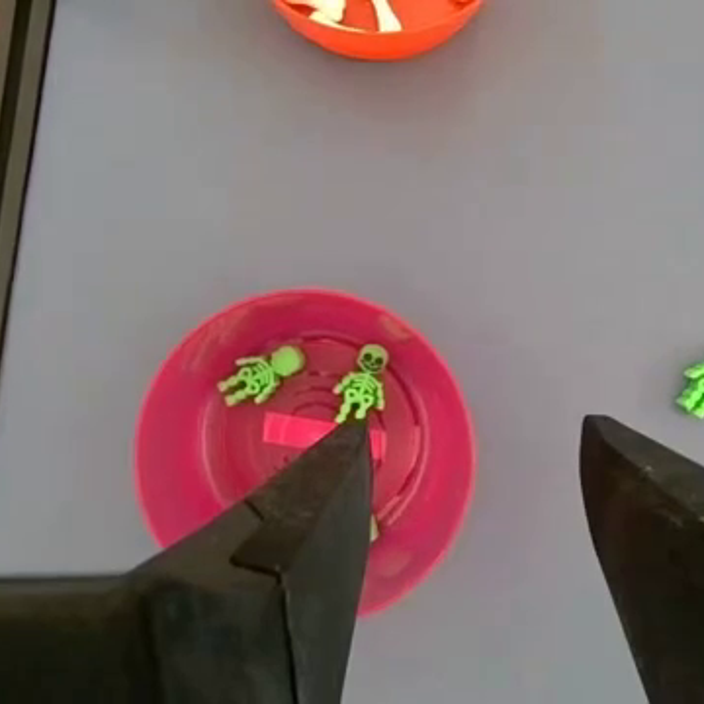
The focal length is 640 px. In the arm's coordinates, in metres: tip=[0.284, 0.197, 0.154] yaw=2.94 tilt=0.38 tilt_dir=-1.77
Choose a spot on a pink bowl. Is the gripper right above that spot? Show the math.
Pink bowl: pixel (214, 448)
Where the gripper would land: (441, 405)
Error right in the image ≈ -0.091 m
Error up in the image ≈ -0.021 m
Image right, in the arm's axes = (cos(yaw), sin(yaw)) = (cos(2.94), sin(2.94)) = (-0.980, 0.200)
Image up, in the arm's axes = (-sin(yaw), cos(yaw)) = (-0.200, -0.980)
Move = error right · image right + error up · image up = -0.091 · (-0.980, 0.200) + (-0.021) · (-0.200, -0.980) = (0.093, 0.002) m
Target = tip + move = (0.284, 0.197) + (0.093, 0.002) = (0.377, 0.199) m
Length of the move = √(0.093² + 0.002²) = 0.093 m
Lined up (within 0.02 m)? 0.093 ≥ 0.02, so no
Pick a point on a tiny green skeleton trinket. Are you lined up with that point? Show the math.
Tiny green skeleton trinket: pixel (263, 372)
Where the gripper would land: (441, 405)
Error right in the image ≈ -0.069 m
Error up in the image ≈ 0.011 m
Image right, in the arm's axes = (cos(yaw), sin(yaw)) = (cos(2.94), sin(2.94)) = (-0.980, 0.200)
Image up, in the arm's axes = (-sin(yaw), cos(yaw)) = (-0.200, -0.980)
Move = error right · image right + error up · image up = -0.069 · (-0.980, 0.200) + 0.011 · (-0.200, -0.980) = (0.065, -0.025) m
Target = tip + move = (0.284, 0.197) + (0.065, -0.025) = (0.349, 0.172) m
Length of the move = √(0.065² + (-0.025)²) = 0.070 m
Lined up (within 0.02 m)? 0.070 ≥ 0.02, so no
